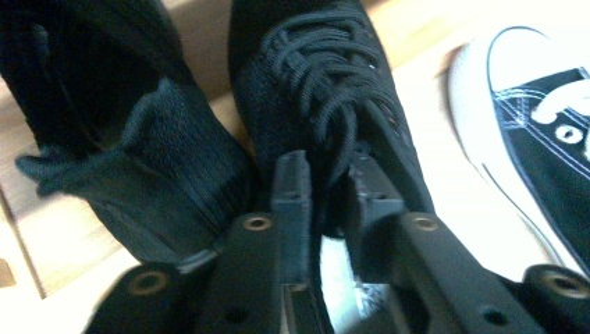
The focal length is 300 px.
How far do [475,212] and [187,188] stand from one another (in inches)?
7.43

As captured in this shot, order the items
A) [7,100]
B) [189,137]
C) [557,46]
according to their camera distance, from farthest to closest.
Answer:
[7,100], [557,46], [189,137]

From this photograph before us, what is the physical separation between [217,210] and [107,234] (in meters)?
0.11

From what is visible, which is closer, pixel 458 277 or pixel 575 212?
pixel 458 277

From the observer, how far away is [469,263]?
5.8 cm

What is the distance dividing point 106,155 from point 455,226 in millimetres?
204

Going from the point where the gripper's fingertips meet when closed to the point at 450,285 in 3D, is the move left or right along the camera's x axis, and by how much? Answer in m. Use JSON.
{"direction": "right", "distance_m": 0.018}

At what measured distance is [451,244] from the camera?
6.3 centimetres

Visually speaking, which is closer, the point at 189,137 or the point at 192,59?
the point at 189,137

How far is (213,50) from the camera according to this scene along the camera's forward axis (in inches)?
9.42

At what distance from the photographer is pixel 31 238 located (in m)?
0.20

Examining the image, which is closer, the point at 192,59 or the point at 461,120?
the point at 461,120

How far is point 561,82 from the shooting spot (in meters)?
0.17

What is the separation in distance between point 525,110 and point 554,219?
0.06 m

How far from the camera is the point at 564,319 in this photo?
4.9cm

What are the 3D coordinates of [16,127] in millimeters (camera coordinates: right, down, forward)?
(-204, -29, 219)

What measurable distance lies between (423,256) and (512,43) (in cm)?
19.6

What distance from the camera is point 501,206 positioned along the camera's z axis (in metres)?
0.21

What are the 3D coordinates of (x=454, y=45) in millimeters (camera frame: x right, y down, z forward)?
(125, -96, 235)

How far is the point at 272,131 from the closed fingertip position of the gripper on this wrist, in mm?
46

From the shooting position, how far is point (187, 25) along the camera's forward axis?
246 millimetres

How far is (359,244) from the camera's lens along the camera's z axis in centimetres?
8.2

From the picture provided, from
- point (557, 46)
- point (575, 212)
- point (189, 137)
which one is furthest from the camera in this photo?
point (557, 46)

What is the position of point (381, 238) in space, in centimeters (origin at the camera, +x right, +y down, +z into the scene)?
(2.3, 1.9, 8.1)

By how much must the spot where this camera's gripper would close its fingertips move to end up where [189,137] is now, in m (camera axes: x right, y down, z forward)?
(-0.049, -0.019, 0.000)

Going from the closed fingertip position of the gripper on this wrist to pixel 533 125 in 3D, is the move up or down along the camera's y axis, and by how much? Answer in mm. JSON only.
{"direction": "up", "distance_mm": 31}

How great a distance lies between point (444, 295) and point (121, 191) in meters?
0.09
